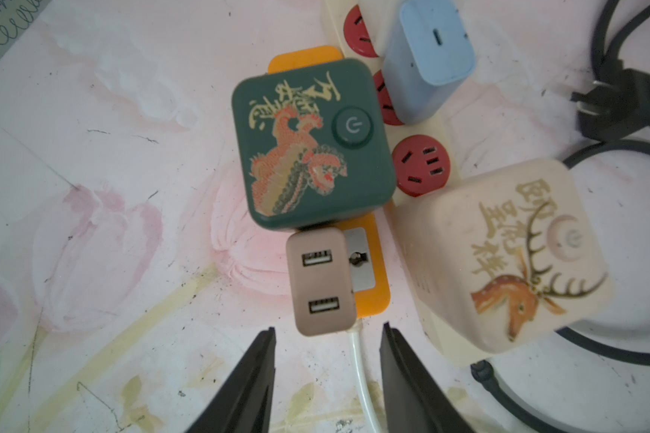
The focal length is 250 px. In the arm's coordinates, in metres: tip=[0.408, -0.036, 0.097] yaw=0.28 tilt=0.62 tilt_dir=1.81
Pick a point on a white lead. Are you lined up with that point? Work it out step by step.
White lead: at (359, 372)
Going straight down, the gripper lands at: (326, 298)
Gap right in the picture ≈ 0.021 m
Gap up in the picture ≈ -0.046 m
Picture right, in the arm's axes = (cos(yaw), sin(yaw)) = (cos(0.28), sin(0.28)) = (0.961, 0.276)
Picture up, in the arm's axes = (-sin(yaw), cos(yaw)) = (-0.276, 0.961)
Move = gap right × picture right + gap up × picture up = 0.021 × (0.961, 0.276) + (-0.046) × (-0.276, 0.961) = (0.033, -0.038) m
New position = tip + move = (0.408, -0.036) + (0.033, -0.038) = (0.441, -0.074) m
Distance to move = √(0.033² + (-0.038)²) = 0.050 m
Lined up (within 0.02 m)? 0.050 ≥ 0.02, so no
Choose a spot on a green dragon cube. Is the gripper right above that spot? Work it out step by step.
Green dragon cube: at (312, 143)
Going straight down, the gripper lands at: (326, 298)
Gap right in the picture ≈ -0.006 m
Gap up in the picture ≈ 0.068 m
Picture right, in the arm's axes = (cos(yaw), sin(yaw)) = (cos(0.28), sin(0.28)) = (0.961, 0.276)
Picture up, in the arm's axes = (-sin(yaw), cos(yaw)) = (-0.276, 0.961)
Move = gap right × picture right + gap up × picture up = -0.006 × (0.961, 0.276) + 0.068 × (-0.276, 0.961) = (-0.025, 0.064) m
New position = tip + move = (0.408, -0.036) + (-0.025, 0.064) = (0.383, 0.028) m
Distance to move = √((-0.025)² + 0.064²) = 0.069 m
Lined up (within 0.02 m)? 0.069 ≥ 0.02, so no
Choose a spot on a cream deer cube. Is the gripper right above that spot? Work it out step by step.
Cream deer cube: at (511, 256)
Going straight down, the gripper lands at: (326, 298)
Gap right in the picture ≈ 0.064 m
Gap up in the picture ≈ 0.031 m
Picture right, in the arm's axes = (cos(yaw), sin(yaw)) = (cos(0.28), sin(0.28)) = (0.961, 0.276)
Picture up, in the arm's axes = (-sin(yaw), cos(yaw)) = (-0.276, 0.961)
Move = gap right × picture right + gap up × picture up = 0.064 × (0.961, 0.276) + 0.031 × (-0.276, 0.961) = (0.053, 0.047) m
New position = tip + move = (0.408, -0.036) + (0.053, 0.047) = (0.461, 0.011) m
Distance to move = √(0.053² + 0.047²) = 0.071 m
Lined up (within 0.02 m)? 0.071 ≥ 0.02, so no
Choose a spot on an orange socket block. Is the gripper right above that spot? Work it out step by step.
Orange socket block: at (377, 291)
Going straight down, the gripper lands at: (326, 298)
Gap right in the picture ≈ 0.028 m
Gap up in the picture ≈ 0.011 m
Picture right, in the arm's axes = (cos(yaw), sin(yaw)) = (cos(0.28), sin(0.28)) = (0.961, 0.276)
Picture up, in the arm's axes = (-sin(yaw), cos(yaw)) = (-0.276, 0.961)
Move = gap right × picture right + gap up × picture up = 0.028 × (0.961, 0.276) + 0.011 × (-0.276, 0.961) = (0.024, 0.018) m
New position = tip + move = (0.408, -0.036) + (0.024, 0.018) = (0.432, -0.018) m
Distance to move = √(0.024² + 0.018²) = 0.030 m
Lined up (within 0.02 m)? 0.030 ≥ 0.02, so no
